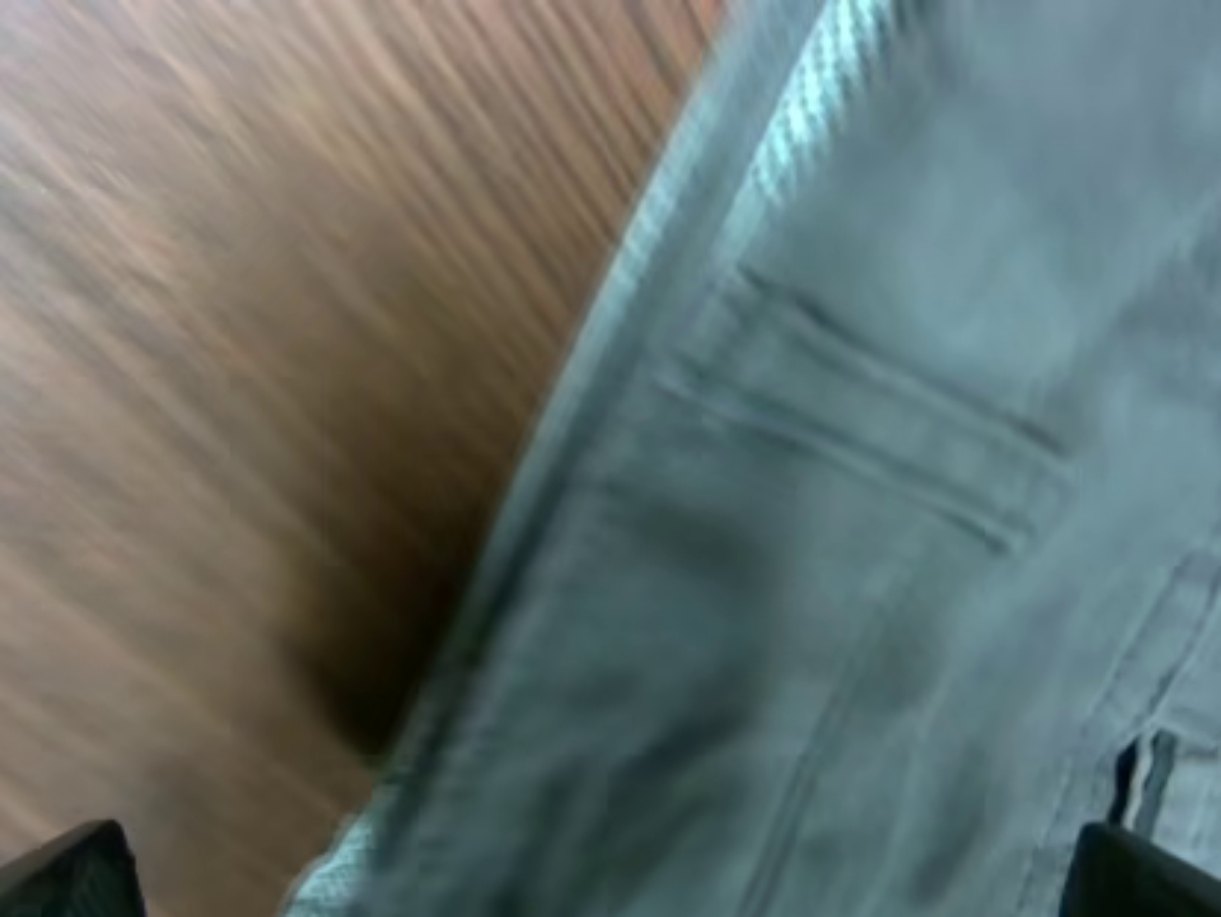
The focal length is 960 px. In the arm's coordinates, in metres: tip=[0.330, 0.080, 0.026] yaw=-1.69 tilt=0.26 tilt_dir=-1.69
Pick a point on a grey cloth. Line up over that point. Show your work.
Grey cloth: at (1036, 476)
Where the gripper would land: (527, 651)
Offset right in the image: about 0.075 m
Offset up in the image: about 0.018 m
Image right, in the arm's axes = (cos(yaw), sin(yaw)) = (cos(-1.69), sin(-1.69)) = (-0.119, -0.993)
Image up, in the arm's axes = (-sin(yaw), cos(yaw)) = (0.993, -0.119)
Move = offset right * image right + offset up * image up = 0.075 * (-0.119, -0.993) + 0.018 * (0.993, -0.119) = (0.009, -0.077) m
Target = tip + move = (0.330, 0.080) + (0.009, -0.077) = (0.339, 0.003) m
Distance to move = sqrt(0.009^2 + (-0.077)^2) = 0.078 m
Lined up before the move (within 0.02 m)? 0.078 >= 0.02, so no
